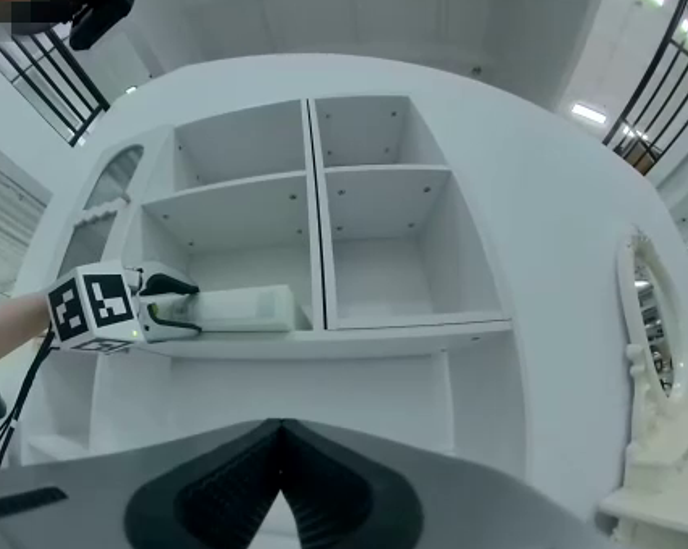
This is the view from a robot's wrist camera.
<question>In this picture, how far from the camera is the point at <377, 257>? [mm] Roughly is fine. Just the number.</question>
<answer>664</answer>
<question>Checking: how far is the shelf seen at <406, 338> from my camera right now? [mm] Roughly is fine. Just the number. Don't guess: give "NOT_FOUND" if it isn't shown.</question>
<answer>342</answer>
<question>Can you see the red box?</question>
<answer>No</answer>
